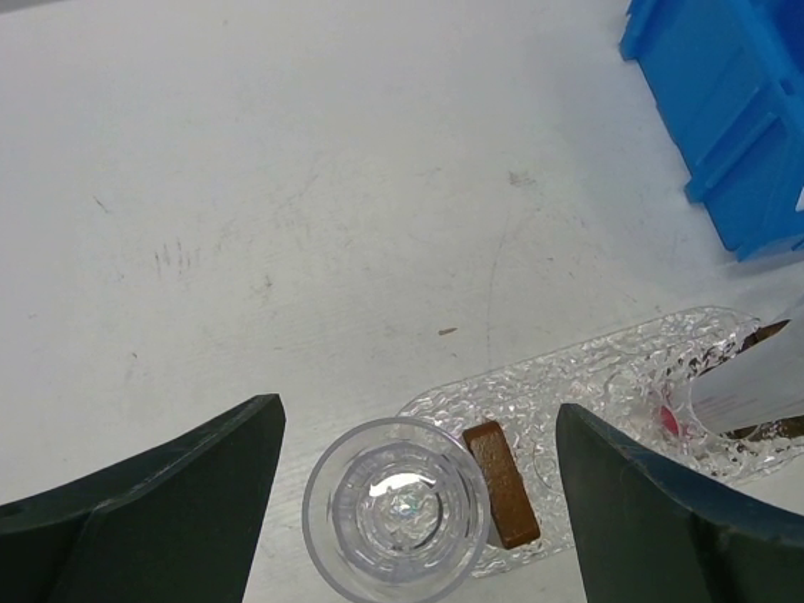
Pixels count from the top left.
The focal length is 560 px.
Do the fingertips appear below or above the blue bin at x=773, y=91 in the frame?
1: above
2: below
2

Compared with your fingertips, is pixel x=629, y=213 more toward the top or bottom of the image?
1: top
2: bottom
1

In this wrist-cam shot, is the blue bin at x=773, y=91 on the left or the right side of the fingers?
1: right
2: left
1

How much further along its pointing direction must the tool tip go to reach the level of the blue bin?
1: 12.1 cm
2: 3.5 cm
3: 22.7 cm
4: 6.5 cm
3

